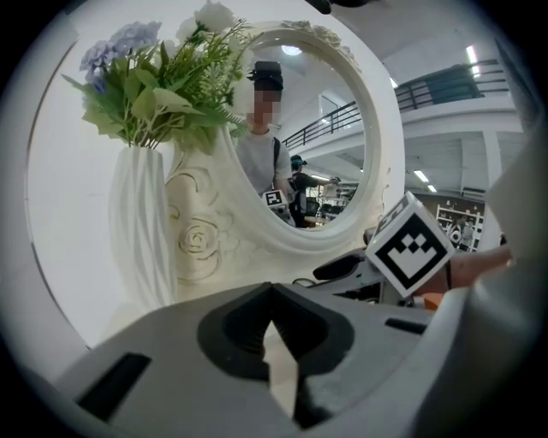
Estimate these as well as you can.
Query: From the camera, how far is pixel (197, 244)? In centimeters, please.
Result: Approximately 17.5 centimeters.
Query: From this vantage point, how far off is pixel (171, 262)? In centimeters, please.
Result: 12.1 centimeters, roughly.
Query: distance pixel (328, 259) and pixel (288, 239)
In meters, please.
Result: Just about 0.147 meters.
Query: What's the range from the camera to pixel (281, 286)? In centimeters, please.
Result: Approximately 9.9 centimeters.
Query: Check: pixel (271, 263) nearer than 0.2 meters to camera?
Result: No
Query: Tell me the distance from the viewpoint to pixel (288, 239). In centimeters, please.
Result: Estimated at 24.2 centimeters.
